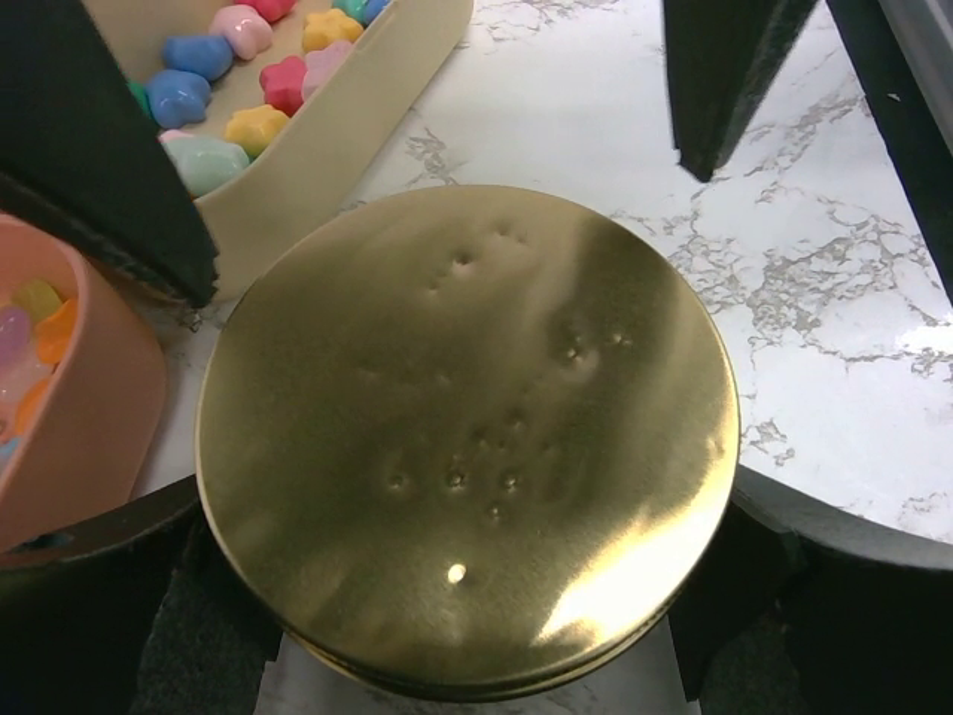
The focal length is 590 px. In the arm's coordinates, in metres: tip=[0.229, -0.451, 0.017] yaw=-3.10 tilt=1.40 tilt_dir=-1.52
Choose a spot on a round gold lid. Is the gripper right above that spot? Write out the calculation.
Round gold lid: at (468, 413)
Where the gripper would land: (478, 432)
Error right in the image ≈ 0.005 m
Error up in the image ≈ -0.023 m (measured in the arm's xy plane; from this camera angle, the point appears above the landing spot)
Image right, in the arm's axes = (cos(yaw), sin(yaw)) = (cos(-3.10), sin(-3.10)) = (-0.999, -0.042)
Image up, in the arm's axes = (-sin(yaw), cos(yaw)) = (0.042, -0.999)
Move = error right * image right + error up * image up = 0.005 * (-0.999, -0.042) + (-0.023) * (0.042, -0.999) = (-0.006, 0.023) m
New position = tip + move = (0.229, -0.451) + (-0.006, 0.023) = (0.223, -0.428) m
Distance to move = sqrt((-0.006)^2 + 0.023^2) = 0.024 m
Lined up (within 0.02 m)? 0.024 >= 0.02, so no
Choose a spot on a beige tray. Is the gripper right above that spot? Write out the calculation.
Beige tray: at (295, 185)
Where the gripper would land: (478, 432)
Error right in the image ≈ -0.049 m
Error up in the image ≈ 0.066 m
Image right, in the arm's axes = (cos(yaw), sin(yaw)) = (cos(-3.10), sin(-3.10)) = (-0.999, -0.042)
Image up, in the arm's axes = (-sin(yaw), cos(yaw)) = (0.042, -0.999)
Move = error right * image right + error up * image up = -0.049 * (-0.999, -0.042) + 0.066 * (0.042, -0.999) = (0.052, -0.064) m
New position = tip + move = (0.229, -0.451) + (0.052, -0.064) = (0.281, -0.515) m
Distance to move = sqrt(0.052^2 + (-0.064)^2) = 0.082 m
Lined up (within 0.02 m)? 0.082 >= 0.02, so no
